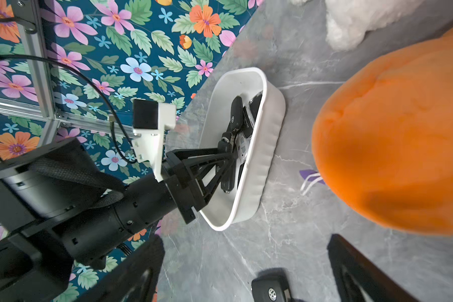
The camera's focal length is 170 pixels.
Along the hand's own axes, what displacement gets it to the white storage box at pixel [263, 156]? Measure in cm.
right: 3.5 centimeters, down: 4.0 centimeters, forward: 16.3 centimeters
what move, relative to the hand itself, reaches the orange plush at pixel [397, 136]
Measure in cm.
right: 8.6 centimeters, up: 5.1 centimeters, forward: 2.5 centimeters
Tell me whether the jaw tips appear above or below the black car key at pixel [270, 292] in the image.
above
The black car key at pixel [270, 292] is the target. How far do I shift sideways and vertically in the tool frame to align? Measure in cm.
right: 4.0 centimeters, down: 17.3 centimeters
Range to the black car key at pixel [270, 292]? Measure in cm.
22.4 centimeters
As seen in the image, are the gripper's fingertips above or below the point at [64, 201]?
below
